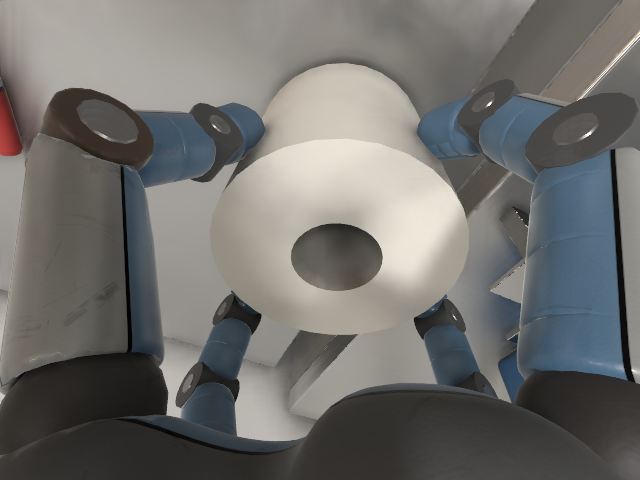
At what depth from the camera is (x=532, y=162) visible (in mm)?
79

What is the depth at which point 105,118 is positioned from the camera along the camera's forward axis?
0.078 metres

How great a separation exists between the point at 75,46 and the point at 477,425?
0.936 ft

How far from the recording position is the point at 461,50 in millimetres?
202

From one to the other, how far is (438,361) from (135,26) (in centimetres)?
25.7

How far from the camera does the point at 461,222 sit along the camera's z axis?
13.0 centimetres

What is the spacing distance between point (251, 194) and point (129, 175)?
0.056 meters

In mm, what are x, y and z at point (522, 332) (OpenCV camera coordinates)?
(37, 17, 61)

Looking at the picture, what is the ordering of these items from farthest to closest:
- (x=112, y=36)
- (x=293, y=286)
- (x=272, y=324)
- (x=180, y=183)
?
(x=272, y=324) → (x=180, y=183) → (x=112, y=36) → (x=293, y=286)

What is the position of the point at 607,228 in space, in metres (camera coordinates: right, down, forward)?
(0.050, -0.002, 0.058)

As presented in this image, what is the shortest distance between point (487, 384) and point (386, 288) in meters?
0.065

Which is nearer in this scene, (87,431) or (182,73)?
(87,431)

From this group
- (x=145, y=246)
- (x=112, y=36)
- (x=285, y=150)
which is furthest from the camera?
(x=112, y=36)

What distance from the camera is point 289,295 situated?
0.534 feet

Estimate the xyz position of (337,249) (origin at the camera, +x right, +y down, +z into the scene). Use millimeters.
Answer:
(9, 5, 182)

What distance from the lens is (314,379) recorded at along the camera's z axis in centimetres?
36.7

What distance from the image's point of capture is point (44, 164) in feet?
0.220

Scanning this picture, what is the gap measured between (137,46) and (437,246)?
0.714 feet

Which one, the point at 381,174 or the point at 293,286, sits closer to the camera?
the point at 381,174

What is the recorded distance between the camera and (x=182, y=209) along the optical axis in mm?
289

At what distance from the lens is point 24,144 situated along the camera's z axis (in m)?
0.258

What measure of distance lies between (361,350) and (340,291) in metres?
0.183

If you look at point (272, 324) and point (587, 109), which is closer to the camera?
point (587, 109)
